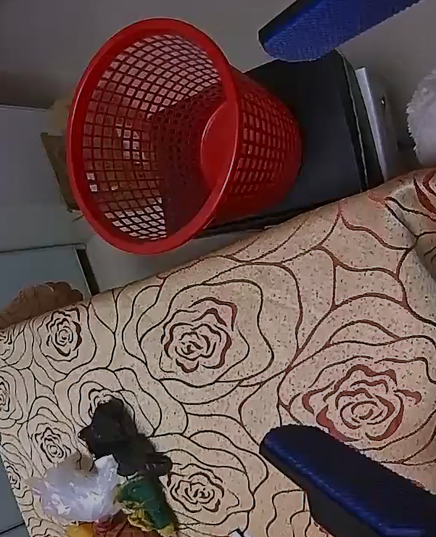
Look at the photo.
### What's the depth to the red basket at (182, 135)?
52.3 cm

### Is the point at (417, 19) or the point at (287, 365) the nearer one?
the point at (287, 365)

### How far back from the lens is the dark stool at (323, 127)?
45.9 cm

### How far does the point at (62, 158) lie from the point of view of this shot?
112.0 cm

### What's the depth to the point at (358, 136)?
45.0 cm

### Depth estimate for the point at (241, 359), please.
32.8 cm

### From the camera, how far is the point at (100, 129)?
44.1 cm

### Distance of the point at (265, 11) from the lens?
96.3 cm

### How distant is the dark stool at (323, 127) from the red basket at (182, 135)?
17.2 cm

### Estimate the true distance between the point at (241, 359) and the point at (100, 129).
27.8 cm

